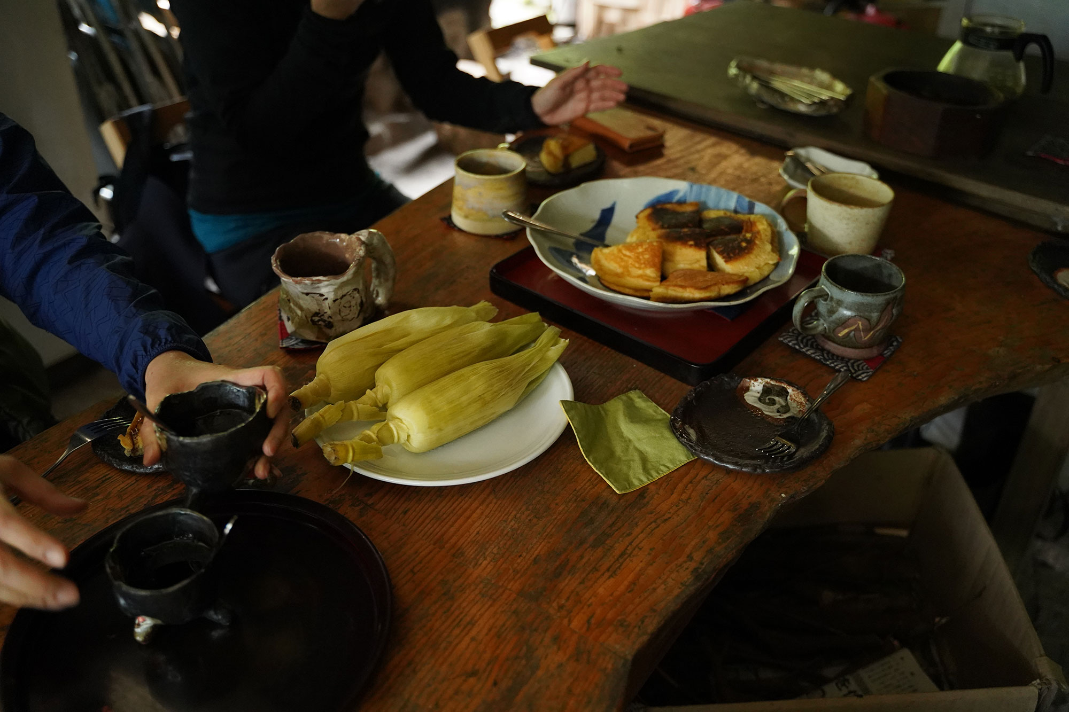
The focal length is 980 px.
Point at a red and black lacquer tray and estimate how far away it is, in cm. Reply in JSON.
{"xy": [653, 330], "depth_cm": 93.8}
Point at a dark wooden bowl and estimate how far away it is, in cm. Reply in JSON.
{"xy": [932, 114], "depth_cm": 117.2}
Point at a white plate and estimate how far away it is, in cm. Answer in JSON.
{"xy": [619, 220], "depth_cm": 108.7}
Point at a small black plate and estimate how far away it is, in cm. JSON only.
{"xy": [744, 424], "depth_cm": 84.1}
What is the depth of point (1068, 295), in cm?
100.3
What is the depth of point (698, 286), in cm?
93.4
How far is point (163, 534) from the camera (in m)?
0.67
